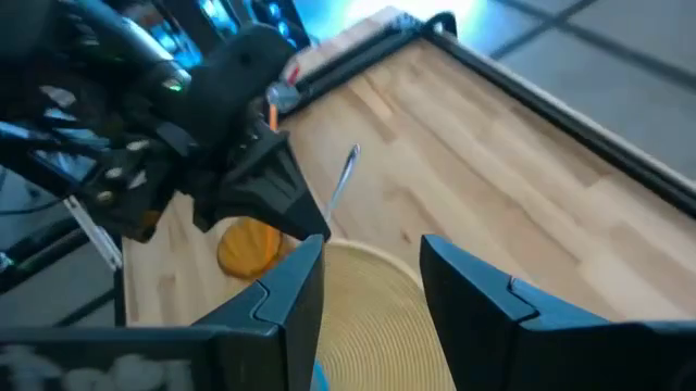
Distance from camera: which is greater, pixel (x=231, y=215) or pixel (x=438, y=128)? Pixel (x=438, y=128)
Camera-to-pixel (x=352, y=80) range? 72.6cm
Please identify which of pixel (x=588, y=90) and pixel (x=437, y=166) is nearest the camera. Pixel (x=437, y=166)
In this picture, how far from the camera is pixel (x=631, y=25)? 162.3cm
